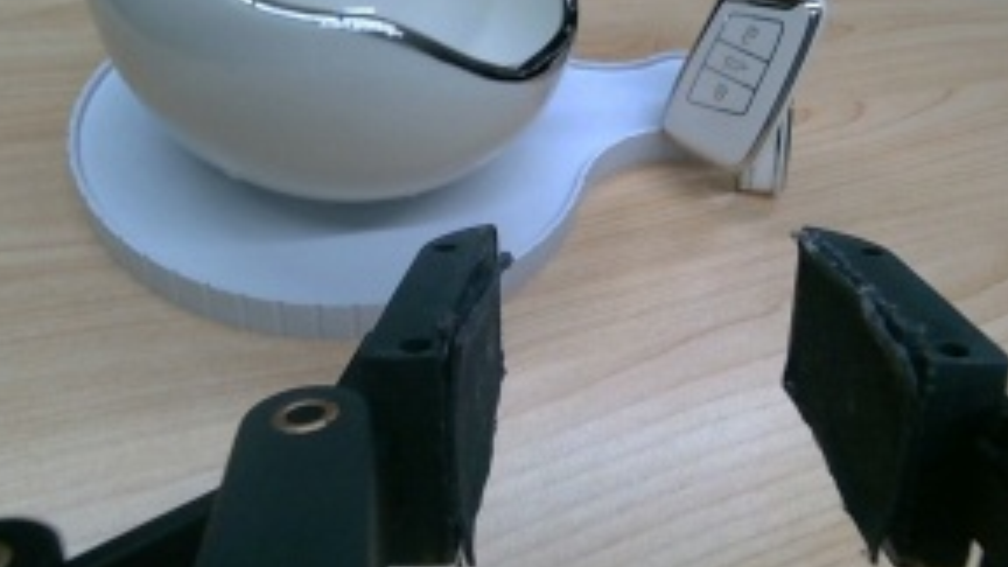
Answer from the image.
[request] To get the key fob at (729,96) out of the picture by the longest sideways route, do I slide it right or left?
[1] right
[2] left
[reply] [2] left
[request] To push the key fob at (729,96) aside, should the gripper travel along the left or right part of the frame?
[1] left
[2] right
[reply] [2] right
